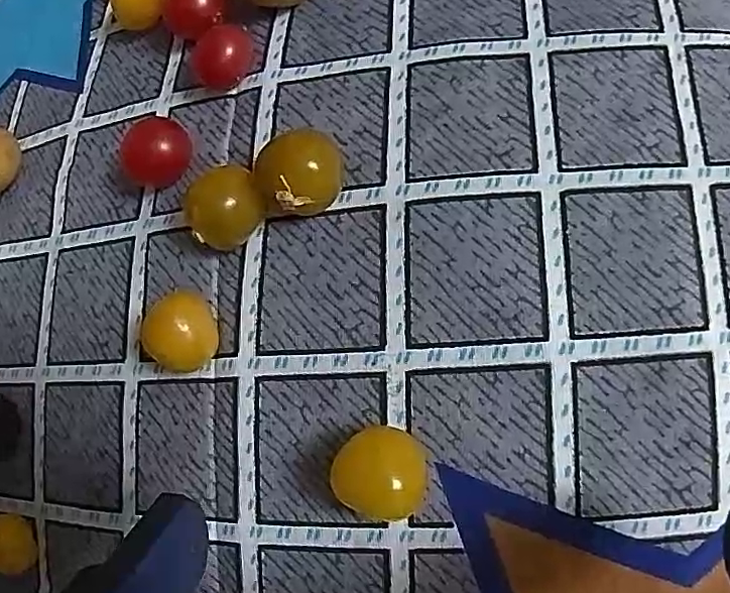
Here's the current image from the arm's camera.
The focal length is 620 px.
**Could you estimate how far the surface at (108, 249) is from the camera?**
185mm

**How far does the surface at (406, 32) lie from the point of view of this shot?**
173mm

**What is the distance between the camera and the surface at (332, 345)?**
157mm

**What's the camera depth reading for the surface at (390, 397)?**
150mm

**What is the distance between the camera and the surface at (385, 556)?**
141mm

